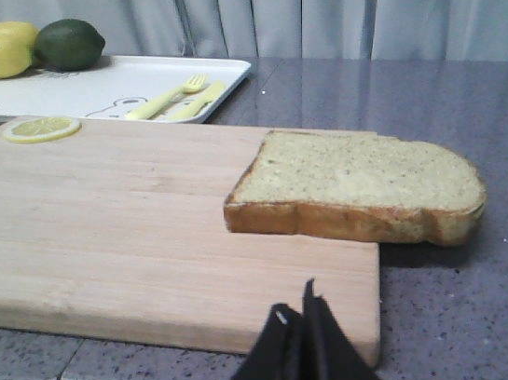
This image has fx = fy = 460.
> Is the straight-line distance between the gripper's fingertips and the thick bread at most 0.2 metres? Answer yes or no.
Yes
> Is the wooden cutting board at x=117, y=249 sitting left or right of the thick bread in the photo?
Left
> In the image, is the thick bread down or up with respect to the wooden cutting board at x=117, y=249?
Up
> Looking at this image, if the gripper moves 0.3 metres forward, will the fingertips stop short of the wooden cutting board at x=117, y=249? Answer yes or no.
No
